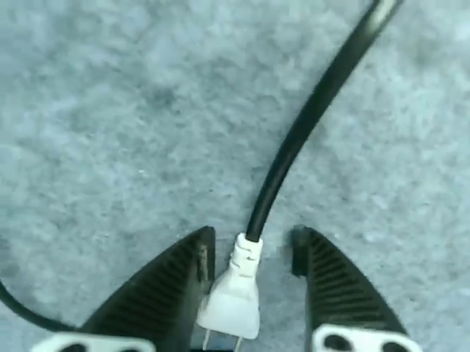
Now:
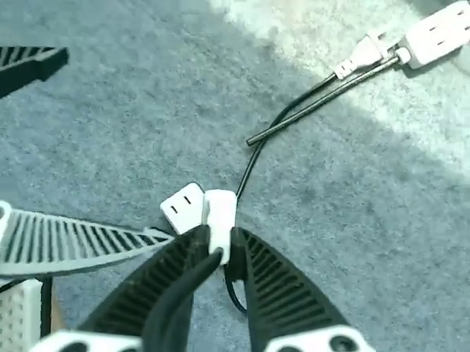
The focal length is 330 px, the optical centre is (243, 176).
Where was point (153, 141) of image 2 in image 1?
out of view
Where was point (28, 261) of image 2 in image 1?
out of view
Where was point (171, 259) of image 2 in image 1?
on the gripper
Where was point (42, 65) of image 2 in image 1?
moved
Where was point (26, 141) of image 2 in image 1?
out of view
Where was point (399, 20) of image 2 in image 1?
out of view
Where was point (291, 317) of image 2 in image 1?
on the gripper
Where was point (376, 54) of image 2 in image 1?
out of view
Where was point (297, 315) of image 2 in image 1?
on the gripper
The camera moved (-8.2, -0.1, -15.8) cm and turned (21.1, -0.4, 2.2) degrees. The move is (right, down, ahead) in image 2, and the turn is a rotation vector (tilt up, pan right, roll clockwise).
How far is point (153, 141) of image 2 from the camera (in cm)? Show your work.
Same point in image 1: out of view, so can't triangulate
Depth ≈ 25.5 cm
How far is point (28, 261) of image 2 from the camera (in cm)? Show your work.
Same point in image 1: out of view, so can't triangulate
Depth ≈ 11.9 cm
